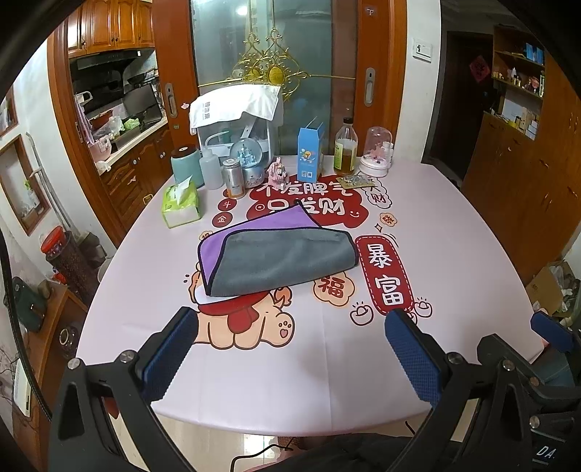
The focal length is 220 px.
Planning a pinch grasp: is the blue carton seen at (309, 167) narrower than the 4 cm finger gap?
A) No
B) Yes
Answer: A
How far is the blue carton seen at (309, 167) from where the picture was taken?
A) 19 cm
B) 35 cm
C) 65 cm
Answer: C
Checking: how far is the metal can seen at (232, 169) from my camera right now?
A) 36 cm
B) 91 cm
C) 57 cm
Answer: C
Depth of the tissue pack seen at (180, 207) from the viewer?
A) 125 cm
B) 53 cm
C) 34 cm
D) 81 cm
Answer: B
